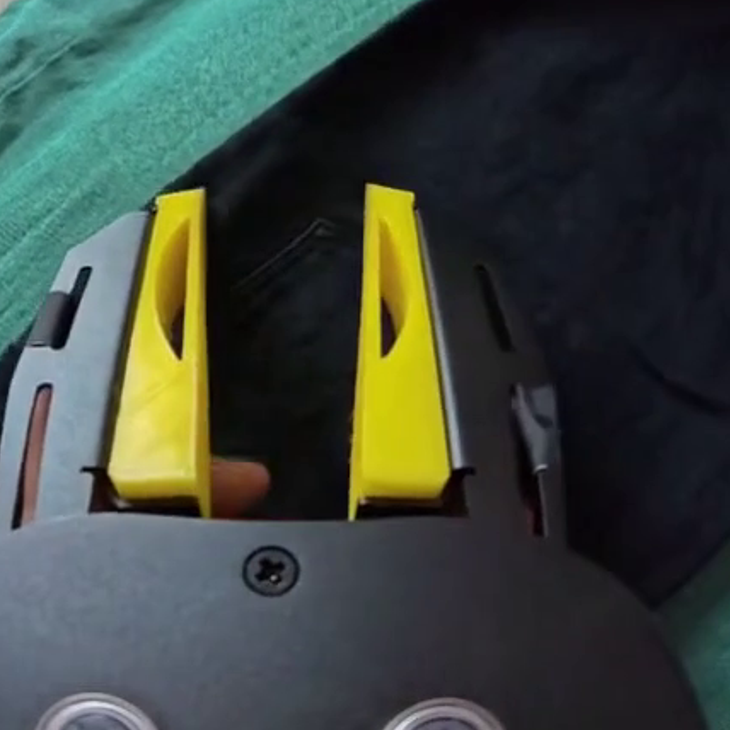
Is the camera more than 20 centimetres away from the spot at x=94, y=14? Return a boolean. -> true
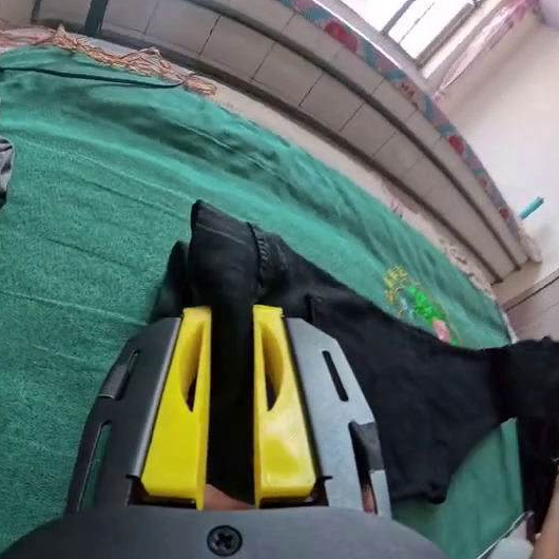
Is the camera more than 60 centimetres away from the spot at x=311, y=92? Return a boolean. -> true
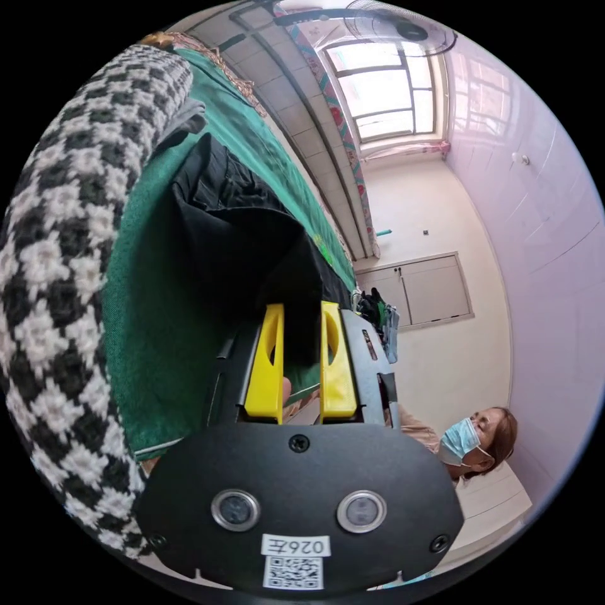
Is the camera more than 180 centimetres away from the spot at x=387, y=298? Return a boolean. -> true
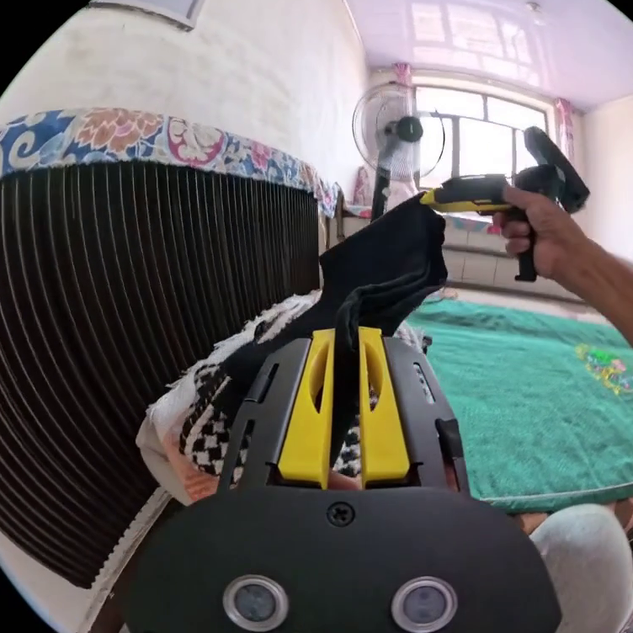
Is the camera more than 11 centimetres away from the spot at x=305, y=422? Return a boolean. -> false
